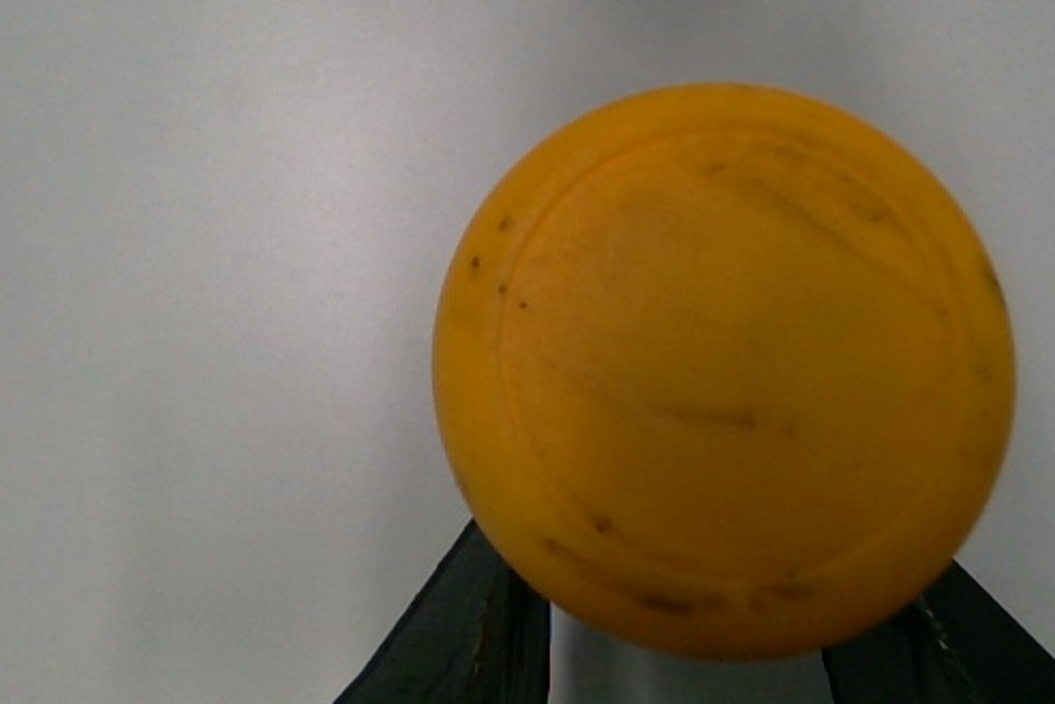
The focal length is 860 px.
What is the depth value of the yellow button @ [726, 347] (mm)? Around 62 mm.
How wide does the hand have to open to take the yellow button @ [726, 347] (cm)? roughly 4.4 cm
